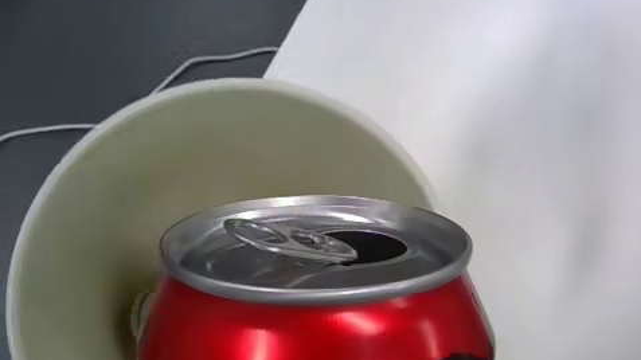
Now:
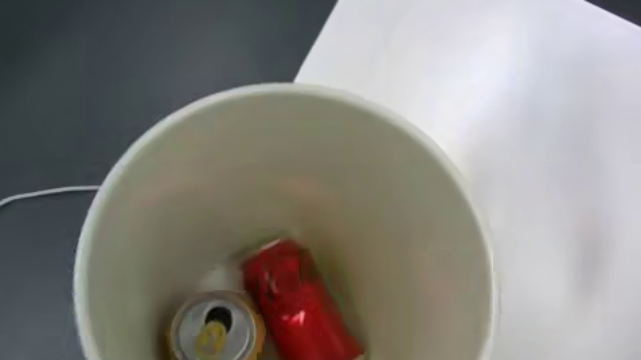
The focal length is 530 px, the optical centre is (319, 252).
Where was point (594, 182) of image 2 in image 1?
[603, 159]
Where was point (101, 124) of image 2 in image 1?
[100, 56]
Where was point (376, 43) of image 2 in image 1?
out of view
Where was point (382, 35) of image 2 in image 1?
out of view
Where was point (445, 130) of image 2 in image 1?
[447, 97]
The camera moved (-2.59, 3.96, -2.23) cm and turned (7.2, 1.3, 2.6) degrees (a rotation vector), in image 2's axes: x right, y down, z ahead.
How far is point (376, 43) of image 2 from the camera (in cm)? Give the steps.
Same point in image 1: out of view, so can't triangulate
Depth by eye ~ 61.3 cm
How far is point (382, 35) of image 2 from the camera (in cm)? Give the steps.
Same point in image 1: out of view, so can't triangulate
Depth by eye ~ 61.8 cm
